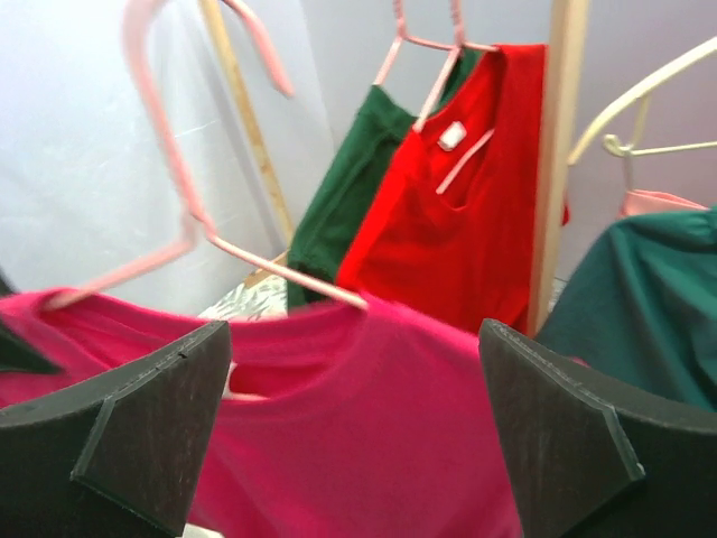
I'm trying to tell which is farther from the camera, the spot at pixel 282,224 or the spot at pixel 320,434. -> spot at pixel 282,224
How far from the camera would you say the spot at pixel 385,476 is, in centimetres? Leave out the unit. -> 27.5
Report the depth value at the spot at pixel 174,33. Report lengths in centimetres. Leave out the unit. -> 71.5
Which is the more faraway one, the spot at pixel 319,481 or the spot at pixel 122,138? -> spot at pixel 122,138
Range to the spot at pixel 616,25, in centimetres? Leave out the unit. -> 54.8
